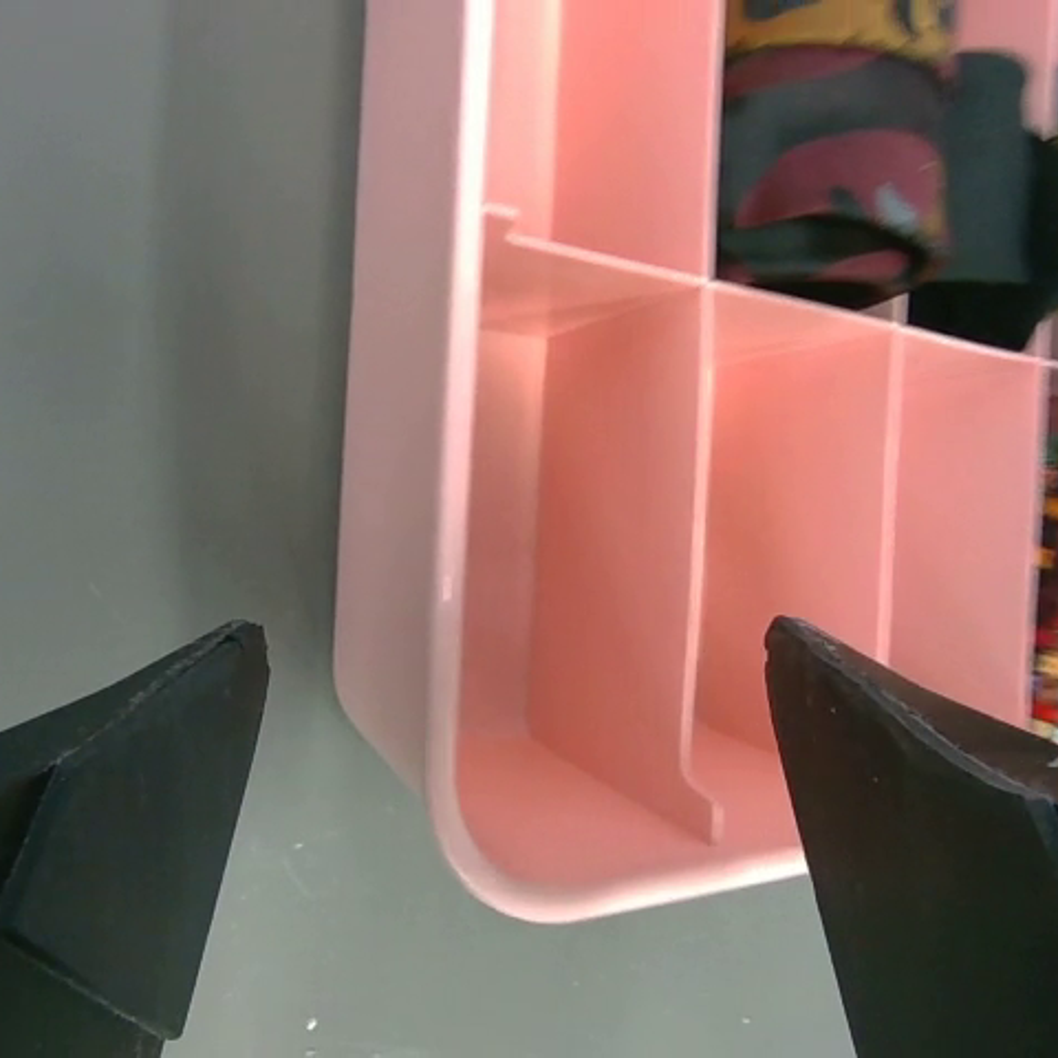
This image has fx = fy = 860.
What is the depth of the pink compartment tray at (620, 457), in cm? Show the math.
True span ≈ 17.8 cm
Edge pixels: (346, 448), (1040, 478)
Apparent span = √((1040 − 346)² + (478 − 448)²) = 695 px
Distance from the camera = focal length × true span / apparent span = 860 × 17.8 / 695 = 22.0 cm
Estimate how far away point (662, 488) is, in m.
0.190
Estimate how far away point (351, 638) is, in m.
0.192
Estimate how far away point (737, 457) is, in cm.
25.3
